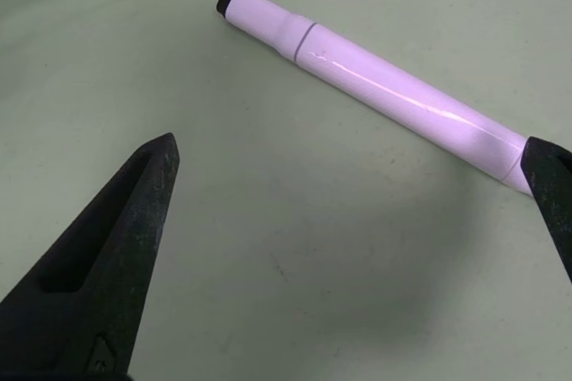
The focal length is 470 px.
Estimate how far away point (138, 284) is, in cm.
9.3
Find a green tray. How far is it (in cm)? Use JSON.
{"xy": [361, 288], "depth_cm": 16.6}
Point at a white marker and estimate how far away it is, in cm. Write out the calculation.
Pixel: (380, 84)
Edge pixels: (369, 105), (392, 65)
Span in the image = sqrt((392 - 369)^2 + (105 - 65)^2) = 46 px
True span: about 1.5 cm
Depth = focal length * true span / span in the image = 470 * 1.5 / 46 = 15.3 cm
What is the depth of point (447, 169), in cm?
16.3
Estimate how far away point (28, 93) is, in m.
0.198
